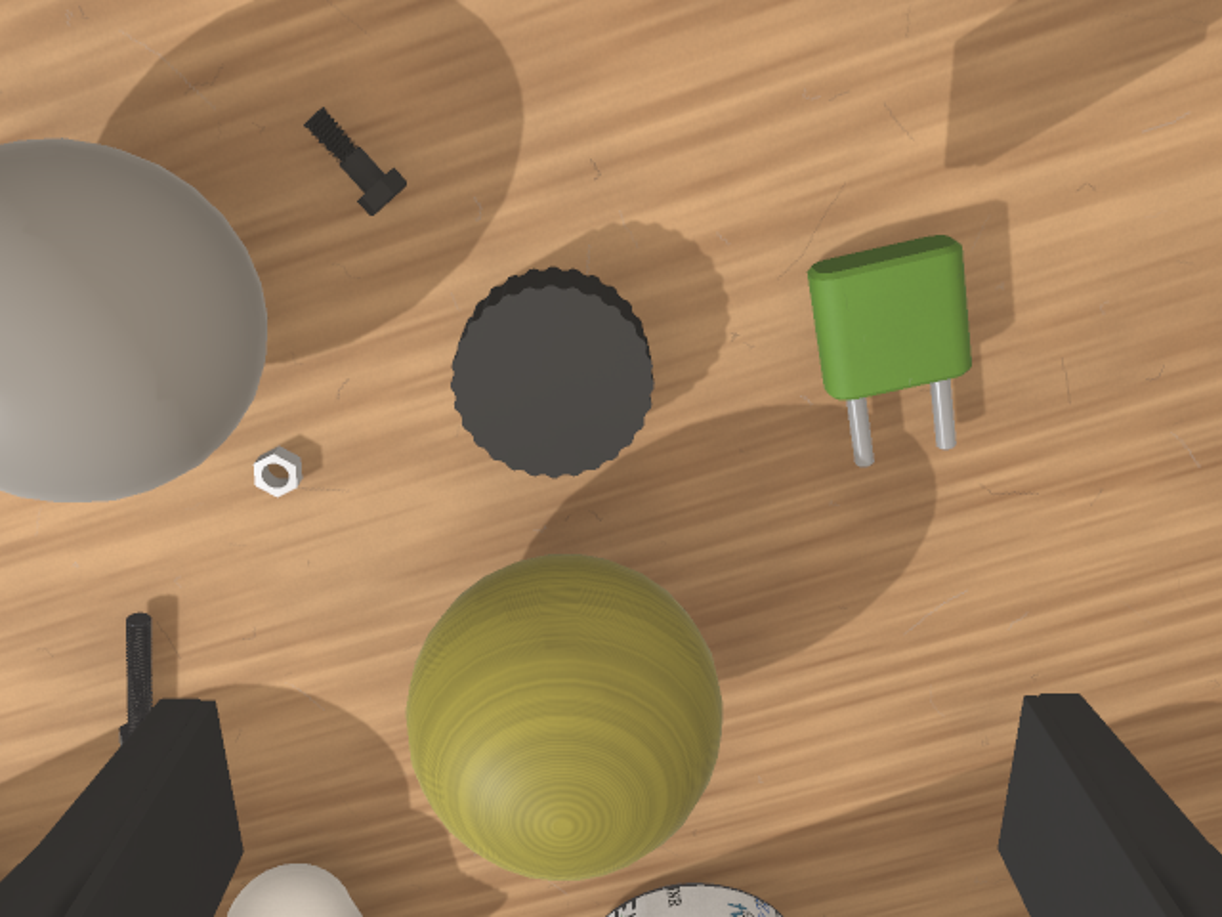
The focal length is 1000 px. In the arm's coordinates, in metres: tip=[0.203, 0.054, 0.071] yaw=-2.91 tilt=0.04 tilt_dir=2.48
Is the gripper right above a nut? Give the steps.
Nut: pixel (273, 482)
Spot straight below the gripper: (603, 451)
Offset right in the image ≈ -0.077 m
Offset up in the image ≈ -0.013 m
Image right, in the arm's axes = (cos(yaw), sin(yaw)) = (cos(-2.91), sin(-2.91)) = (-0.973, -0.230)
Image up, in the arm's axes = (-sin(yaw), cos(yaw)) = (0.230, -0.973)
Move = offset right × image right + offset up × image up = -0.077 × (-0.973, -0.230) + (-0.013) × (0.230, -0.973) = (0.072, 0.030) m
New position = tip + move = (0.203, 0.054) + (0.072, 0.030) = (0.275, 0.084) m
Length of the move = √(0.072² + 0.030²) = 0.078 m
Lined up (within 0.02 m)? 0.078 ≥ 0.02, so no
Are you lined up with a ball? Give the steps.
Ball: pixel (564, 717)
Spot straight below the gripper: (603, 451)
Offset right in the image ≈ -0.008 m
Offset up in the image ≈ -0.035 m
Image right, in the arm's axes = (cos(yaw), sin(yaw)) = (cos(-2.91), sin(-2.91)) = (-0.973, -0.230)
Image up, in the arm's axes = (-sin(yaw), cos(yaw)) = (0.230, -0.973)
Move = offset right × image right + offset up × image up = -0.008 × (-0.973, -0.230) + (-0.035) × (0.230, -0.973) = (0.000, 0.036) m
New position = tip + move = (0.203, 0.054) + (0.000, 0.036) = (0.203, 0.090) m
Length of the move = √(0.000² + 0.036²) = 0.036 m
Lined up (within 0.02 m)? 0.036 ≥ 0.02, so no
